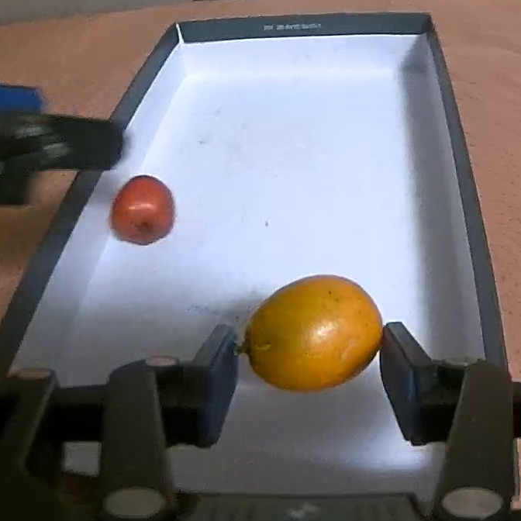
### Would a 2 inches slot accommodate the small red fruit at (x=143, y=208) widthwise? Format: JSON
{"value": true}

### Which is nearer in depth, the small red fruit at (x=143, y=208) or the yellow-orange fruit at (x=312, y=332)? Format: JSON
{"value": "yellow-orange fruit"}

